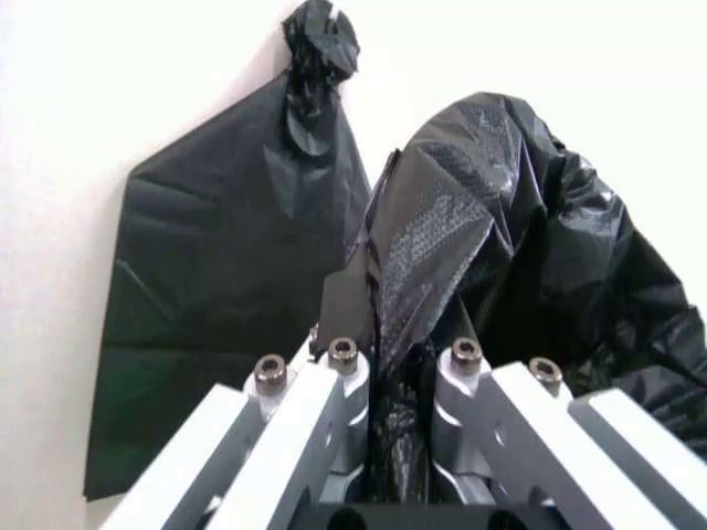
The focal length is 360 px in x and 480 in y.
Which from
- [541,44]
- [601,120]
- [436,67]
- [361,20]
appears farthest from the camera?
[601,120]

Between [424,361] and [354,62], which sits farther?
[354,62]

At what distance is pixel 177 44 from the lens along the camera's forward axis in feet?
1.087

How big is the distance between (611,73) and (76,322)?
846mm

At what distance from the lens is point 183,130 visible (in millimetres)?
349

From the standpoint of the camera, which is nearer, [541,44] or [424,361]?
[424,361]

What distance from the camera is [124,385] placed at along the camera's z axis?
0.346m

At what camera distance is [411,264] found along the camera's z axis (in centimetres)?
10.4

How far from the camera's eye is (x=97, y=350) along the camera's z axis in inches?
13.81

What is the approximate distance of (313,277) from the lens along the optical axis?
426 mm

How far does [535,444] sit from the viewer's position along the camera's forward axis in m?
0.065

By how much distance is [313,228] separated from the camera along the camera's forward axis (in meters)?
0.412

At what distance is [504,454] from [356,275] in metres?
0.060

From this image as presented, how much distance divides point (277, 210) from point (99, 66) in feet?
0.595

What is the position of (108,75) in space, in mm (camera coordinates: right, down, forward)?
(-214, -126, 312)

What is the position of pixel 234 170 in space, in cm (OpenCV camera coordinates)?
(-11.9, -7.3, 36.2)

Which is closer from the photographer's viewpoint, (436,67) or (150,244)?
(150,244)

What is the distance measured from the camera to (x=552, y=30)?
0.558 m

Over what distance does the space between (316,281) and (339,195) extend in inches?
3.17

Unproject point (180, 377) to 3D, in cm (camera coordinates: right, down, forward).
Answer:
(-17.8, 8.6, 37.0)

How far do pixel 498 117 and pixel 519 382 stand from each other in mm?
83

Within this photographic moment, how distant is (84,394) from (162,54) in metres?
0.261

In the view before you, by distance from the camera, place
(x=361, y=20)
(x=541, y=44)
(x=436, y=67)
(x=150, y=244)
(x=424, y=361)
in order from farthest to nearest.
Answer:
(x=541, y=44) > (x=436, y=67) > (x=361, y=20) > (x=150, y=244) > (x=424, y=361)
